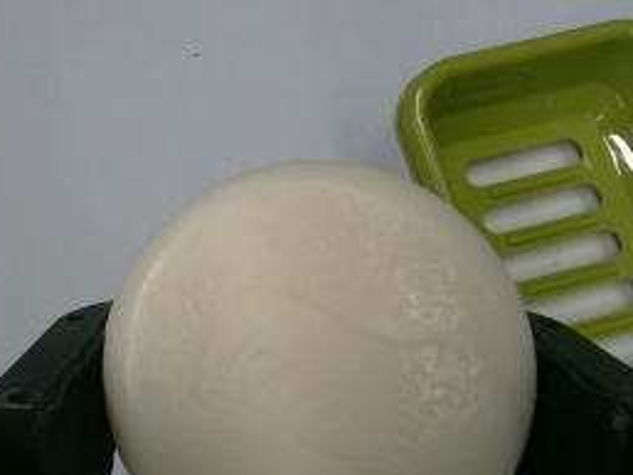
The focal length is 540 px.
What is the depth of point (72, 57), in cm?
20.6
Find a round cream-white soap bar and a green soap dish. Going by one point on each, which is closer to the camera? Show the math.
Round cream-white soap bar: at (318, 367), depth ≈ 7.2 cm
Green soap dish: at (565, 134), depth ≈ 18.4 cm
Depths: 7.2 < 18.4
Answer: round cream-white soap bar
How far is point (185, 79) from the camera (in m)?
0.203
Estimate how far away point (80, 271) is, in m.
0.186
